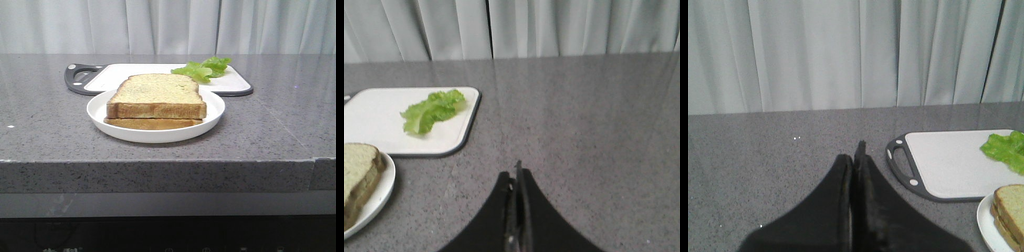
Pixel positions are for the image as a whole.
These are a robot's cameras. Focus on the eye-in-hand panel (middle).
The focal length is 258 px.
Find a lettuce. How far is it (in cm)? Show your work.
Location: (431, 110)
Edges: (403, 129), (461, 92)
Size in pixels = sqrt((461 - 403)^2 + (129 - 92)^2) = 69 px
Real size ≈ 13.9 cm
Depth = focal length * real size / size in pixels = 258 * 13.9 / 69 = 52.0 cm
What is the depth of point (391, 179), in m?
0.395
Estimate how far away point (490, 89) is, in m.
0.629
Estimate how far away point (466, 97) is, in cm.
59.1
